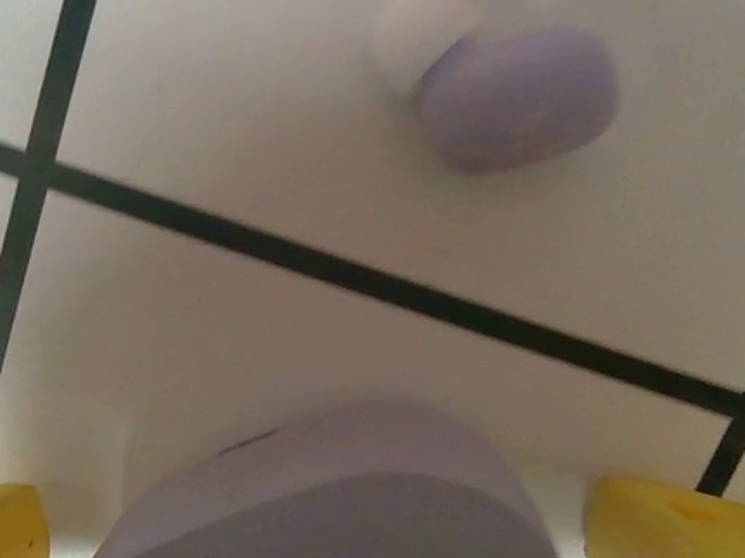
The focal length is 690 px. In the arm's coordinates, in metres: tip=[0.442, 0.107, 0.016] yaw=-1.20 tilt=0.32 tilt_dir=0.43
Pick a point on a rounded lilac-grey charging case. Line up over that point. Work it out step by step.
Rounded lilac-grey charging case: at (363, 536)
Going straight down, the gripper lands at: (315, 518)
Offset right in the picture ≈ 0.005 m
Offset up in the picture ≈ 0.011 m (measured parallel to the ground, though from here the point appears below the landing spot)
Picture right, in the arm's axes = (cos(yaw), sin(yaw)) = (cos(-1.20), sin(-1.20)) = (0.362, -0.932)
Picture up, in the arm's axes = (-sin(yaw), cos(yaw)) = (0.932, 0.362)
Move = offset right × picture right + offset up × picture up = 0.005 × (0.362, -0.932) + 0.011 × (0.932, 0.362) = (0.012, -0.001) m
Goal = tip + move = (0.442, 0.107) + (0.012, -0.001) = (0.454, 0.106) m
Distance to move = √(0.012² + (-0.001)²) = 0.012 m
Lined up to begin with (within 0.02 m)? 0.012 < 0.02, so yes
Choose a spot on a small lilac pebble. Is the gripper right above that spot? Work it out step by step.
Small lilac pebble: at (514, 102)
Going straight down, the gripper lands at: (315, 518)
Offset right in the picture ≈ 0.023 m
Offset up in the picture ≈ 0.054 m
Picture right, in the arm's axes = (cos(yaw), sin(yaw)) = (cos(-1.20), sin(-1.20)) = (0.362, -0.932)
Picture up, in the arm's axes = (-sin(yaw), cos(yaw)) = (0.932, 0.362)
Move = offset right × picture right + offset up × picture up = 0.023 × (0.362, -0.932) + 0.054 × (0.932, 0.362) = (0.059, -0.002) m
Goal = tip + move = (0.442, 0.107) + (0.059, -0.002) = (0.501, 0.105) m
Distance to move = √(0.059² + (-0.002)²) = 0.059 m
Lined up (within 0.02 m)? 0.059 ≥ 0.02, so no
